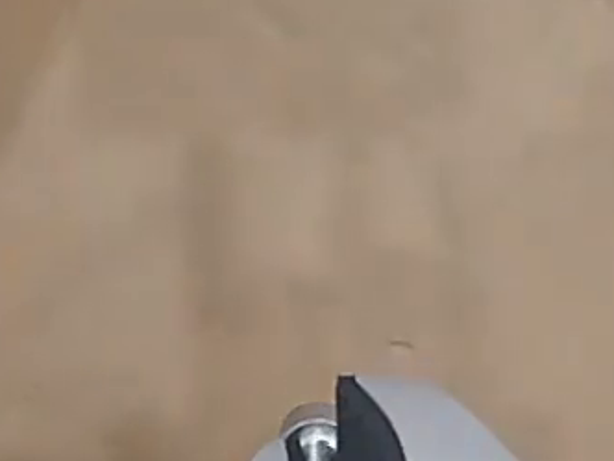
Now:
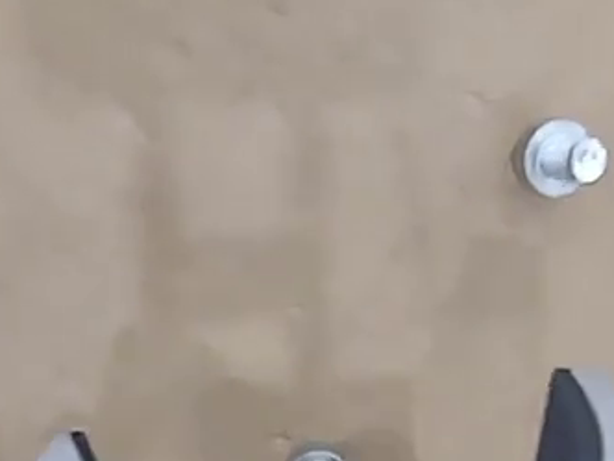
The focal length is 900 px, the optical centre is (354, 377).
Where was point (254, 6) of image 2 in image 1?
out of view
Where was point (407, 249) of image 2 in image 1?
[528, 158]
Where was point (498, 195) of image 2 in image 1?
out of view
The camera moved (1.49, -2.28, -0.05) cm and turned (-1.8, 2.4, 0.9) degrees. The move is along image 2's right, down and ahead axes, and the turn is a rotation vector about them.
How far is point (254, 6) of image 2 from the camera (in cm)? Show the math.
Same point in image 1: out of view, so can't triangulate
Depth ~ 15.3 cm
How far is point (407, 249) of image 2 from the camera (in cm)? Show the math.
Same point in image 1: (528, 158)
Lens distortion: small
Without the rotation = (528, 158) rotated by (1.8, -2.4, -0.9) degrees = (487, 127)
Parallax in y = 127 - 249 = -122 px
Pixels from centre = 127 - 377 = -250 px
Depth = (focal length * move down - pixels from centre * move ahead) / parallax = (900 * (-2.28) - (-250) * (-0.05)) / (-122) = (-2052 - 12.5) / (-122) = -2064.5 / (-122) = 16.9 cm
